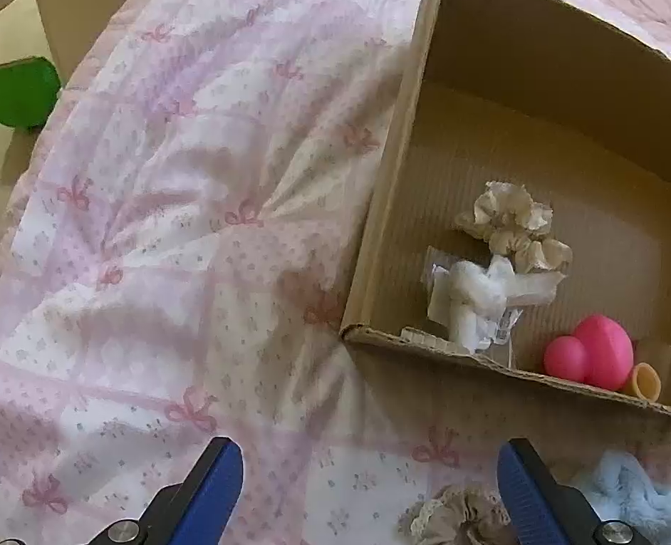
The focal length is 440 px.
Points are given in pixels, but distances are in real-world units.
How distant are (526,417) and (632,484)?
0.240 feet

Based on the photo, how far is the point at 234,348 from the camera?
0.678ft

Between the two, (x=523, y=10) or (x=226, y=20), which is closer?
(x=523, y=10)

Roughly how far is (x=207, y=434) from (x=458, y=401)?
0.419ft

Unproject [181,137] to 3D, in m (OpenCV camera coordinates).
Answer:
(-0.102, -0.090, 0.268)

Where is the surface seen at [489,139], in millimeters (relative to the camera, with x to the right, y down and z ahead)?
(98, -88, 265)

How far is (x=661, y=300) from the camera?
24.8 cm

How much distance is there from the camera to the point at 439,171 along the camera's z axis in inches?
10.18

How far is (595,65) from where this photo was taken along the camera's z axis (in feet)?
0.655

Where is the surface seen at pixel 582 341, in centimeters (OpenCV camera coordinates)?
(13.5, 3.5, 21.1)

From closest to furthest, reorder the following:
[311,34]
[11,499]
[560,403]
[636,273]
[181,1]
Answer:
[11,499] < [560,403] < [636,273] < [181,1] < [311,34]

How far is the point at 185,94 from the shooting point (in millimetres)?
285

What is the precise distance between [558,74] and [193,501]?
0.894 ft

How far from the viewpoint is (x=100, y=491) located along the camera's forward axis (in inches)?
6.64

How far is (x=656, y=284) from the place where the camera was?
250 mm

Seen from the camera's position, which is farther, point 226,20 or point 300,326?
point 226,20

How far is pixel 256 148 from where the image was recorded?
0.909ft

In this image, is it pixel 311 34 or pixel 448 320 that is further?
pixel 311 34

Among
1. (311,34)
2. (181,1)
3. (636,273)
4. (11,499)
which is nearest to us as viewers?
(11,499)

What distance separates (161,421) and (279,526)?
0.245ft

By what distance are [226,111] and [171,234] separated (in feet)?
0.322

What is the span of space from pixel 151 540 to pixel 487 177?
0.844 feet

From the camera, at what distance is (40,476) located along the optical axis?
16.2cm
